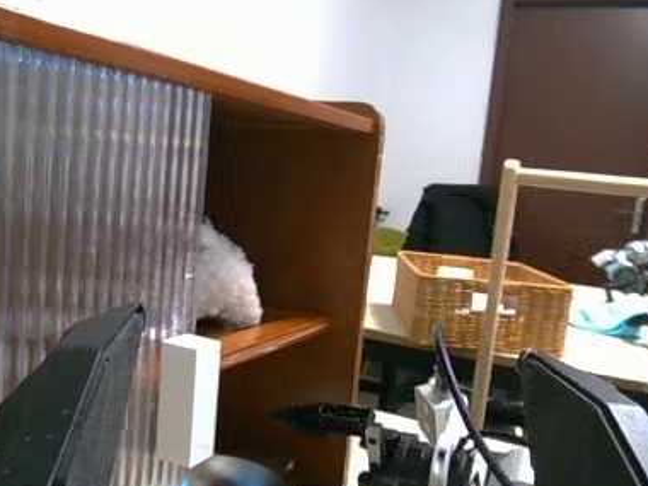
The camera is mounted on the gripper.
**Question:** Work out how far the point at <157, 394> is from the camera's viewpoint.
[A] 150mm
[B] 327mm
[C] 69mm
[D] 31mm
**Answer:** B

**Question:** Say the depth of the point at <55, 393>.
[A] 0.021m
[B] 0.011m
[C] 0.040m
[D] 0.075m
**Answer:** D

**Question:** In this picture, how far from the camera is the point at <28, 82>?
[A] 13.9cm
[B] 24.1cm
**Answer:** B

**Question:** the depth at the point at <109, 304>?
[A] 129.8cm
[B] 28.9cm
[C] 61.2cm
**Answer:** B

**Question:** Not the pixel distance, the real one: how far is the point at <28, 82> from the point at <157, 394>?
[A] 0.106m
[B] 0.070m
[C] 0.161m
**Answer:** C

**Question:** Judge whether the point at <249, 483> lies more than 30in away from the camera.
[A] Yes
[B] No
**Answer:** B

